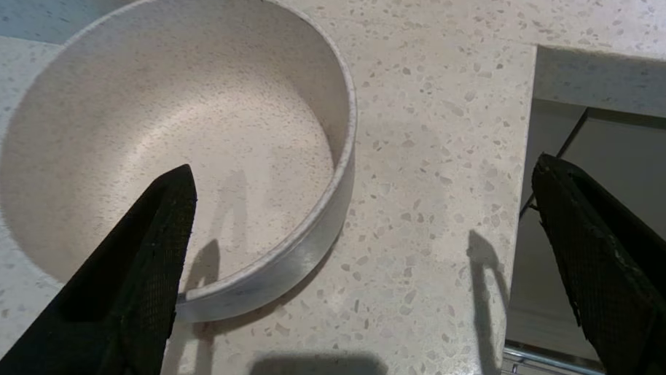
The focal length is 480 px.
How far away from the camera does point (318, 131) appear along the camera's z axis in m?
0.205

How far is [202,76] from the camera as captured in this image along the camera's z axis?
20.8cm

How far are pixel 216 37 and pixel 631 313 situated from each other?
0.556 ft

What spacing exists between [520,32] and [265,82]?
0.400 ft

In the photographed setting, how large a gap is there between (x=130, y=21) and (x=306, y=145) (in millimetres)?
82

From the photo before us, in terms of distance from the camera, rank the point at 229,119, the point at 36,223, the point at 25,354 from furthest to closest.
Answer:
the point at 229,119
the point at 36,223
the point at 25,354

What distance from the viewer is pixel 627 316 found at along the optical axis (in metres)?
0.083

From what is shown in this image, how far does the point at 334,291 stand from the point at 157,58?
11.8 centimetres

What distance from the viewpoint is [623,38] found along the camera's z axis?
0.216 m

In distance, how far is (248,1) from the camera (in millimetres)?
174

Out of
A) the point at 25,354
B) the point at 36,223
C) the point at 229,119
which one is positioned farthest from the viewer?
the point at 229,119

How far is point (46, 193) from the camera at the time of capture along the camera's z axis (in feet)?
0.535

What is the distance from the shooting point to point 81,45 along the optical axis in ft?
0.555

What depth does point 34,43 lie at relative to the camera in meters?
0.254

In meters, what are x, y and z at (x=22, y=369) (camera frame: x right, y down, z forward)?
(-0.044, 0.026, 0.066)

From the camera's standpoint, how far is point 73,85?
17.3 cm

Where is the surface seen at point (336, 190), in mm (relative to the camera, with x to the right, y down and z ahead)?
(1, 1, 137)

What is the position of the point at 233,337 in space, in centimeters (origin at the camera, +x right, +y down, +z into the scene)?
(-3.7, 5.6, 17.5)

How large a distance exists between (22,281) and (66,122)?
0.239ft

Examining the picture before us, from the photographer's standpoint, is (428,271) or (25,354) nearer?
(25,354)

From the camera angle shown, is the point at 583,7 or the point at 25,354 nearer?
the point at 25,354

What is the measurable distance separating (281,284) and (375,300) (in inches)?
1.62

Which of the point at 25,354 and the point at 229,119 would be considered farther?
the point at 229,119
